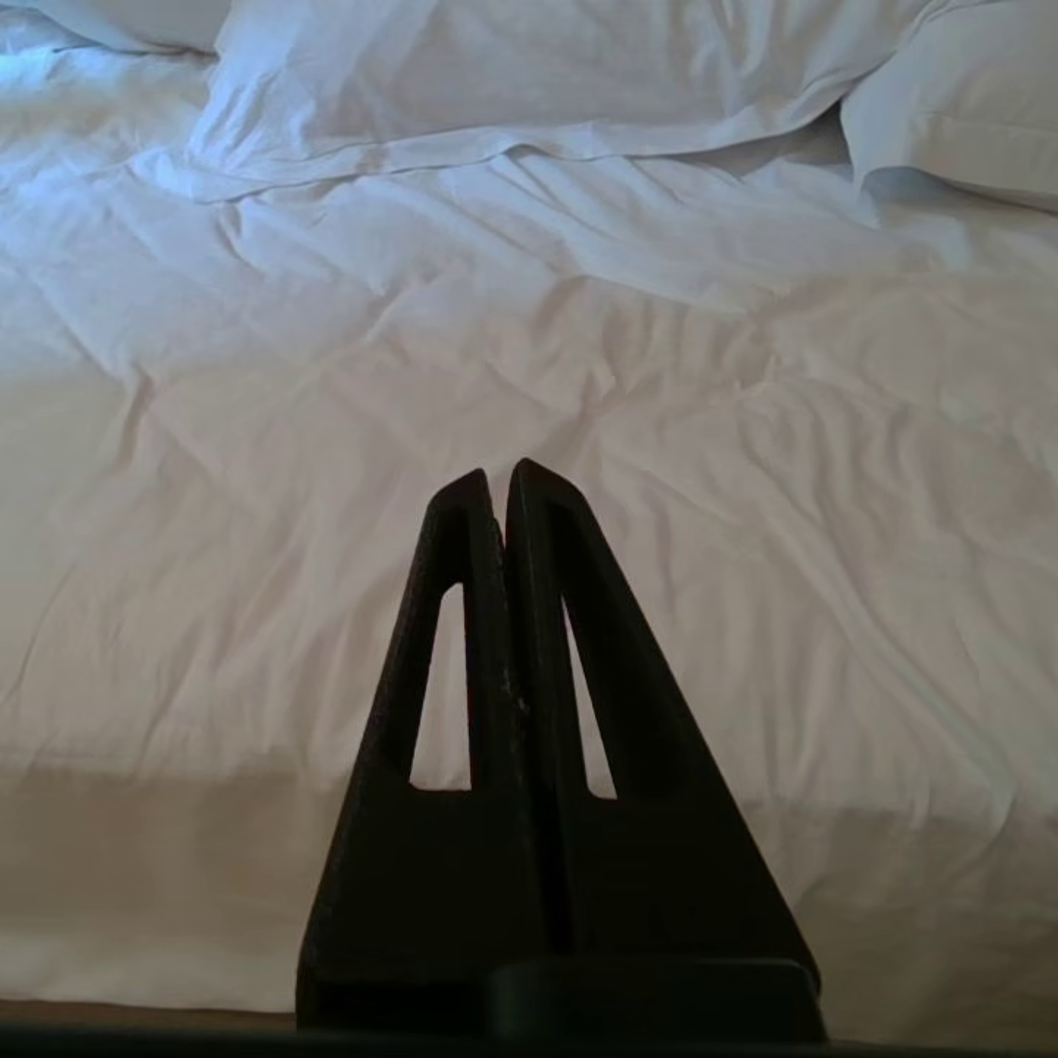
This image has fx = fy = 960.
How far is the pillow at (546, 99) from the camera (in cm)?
95.4
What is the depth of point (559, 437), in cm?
63.8
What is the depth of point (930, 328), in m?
0.722
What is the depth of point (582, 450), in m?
0.627
